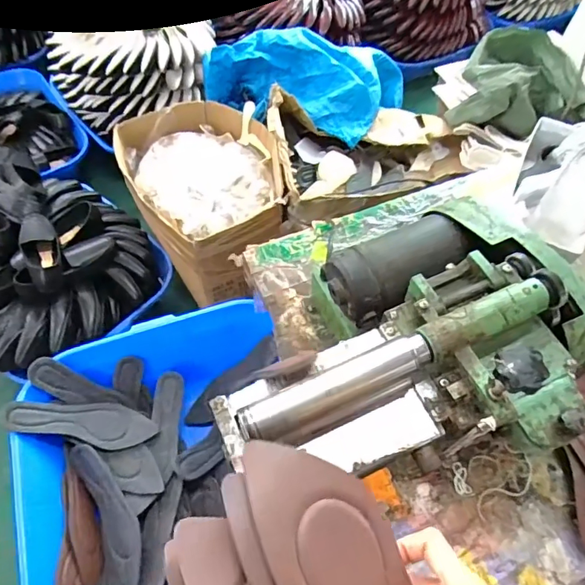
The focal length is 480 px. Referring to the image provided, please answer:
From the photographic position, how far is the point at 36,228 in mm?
1242

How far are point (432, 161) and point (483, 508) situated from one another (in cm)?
111.9

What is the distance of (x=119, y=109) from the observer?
61.25 inches

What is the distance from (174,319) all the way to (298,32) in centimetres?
97.4

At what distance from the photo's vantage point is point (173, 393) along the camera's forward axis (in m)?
0.899

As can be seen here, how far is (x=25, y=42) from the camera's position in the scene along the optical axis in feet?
5.715

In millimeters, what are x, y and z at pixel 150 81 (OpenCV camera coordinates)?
(-439, -655, 1494)

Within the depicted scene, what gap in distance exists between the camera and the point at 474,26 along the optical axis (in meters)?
1.903

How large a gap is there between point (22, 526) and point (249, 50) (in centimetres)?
124.9

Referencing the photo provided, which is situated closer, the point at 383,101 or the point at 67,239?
the point at 67,239

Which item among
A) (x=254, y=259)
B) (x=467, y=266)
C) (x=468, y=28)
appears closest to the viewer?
(x=467, y=266)

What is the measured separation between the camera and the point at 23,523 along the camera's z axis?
2.328ft

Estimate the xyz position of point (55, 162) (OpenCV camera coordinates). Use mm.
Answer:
(-785, -429, 1595)

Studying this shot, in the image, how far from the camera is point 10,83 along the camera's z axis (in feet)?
5.982

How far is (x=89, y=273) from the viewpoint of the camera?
1225 mm

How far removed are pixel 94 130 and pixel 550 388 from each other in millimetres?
1602

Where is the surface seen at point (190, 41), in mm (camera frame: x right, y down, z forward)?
(-317, -783, 1502)

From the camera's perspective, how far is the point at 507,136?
48.69 inches

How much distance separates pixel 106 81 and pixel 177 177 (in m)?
0.473

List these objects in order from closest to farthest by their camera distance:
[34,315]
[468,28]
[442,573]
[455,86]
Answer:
1. [442,573]
2. [34,315]
3. [455,86]
4. [468,28]

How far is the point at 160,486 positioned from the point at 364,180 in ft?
3.133

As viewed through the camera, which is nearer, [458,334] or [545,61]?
[458,334]

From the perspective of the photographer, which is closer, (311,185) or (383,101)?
(311,185)
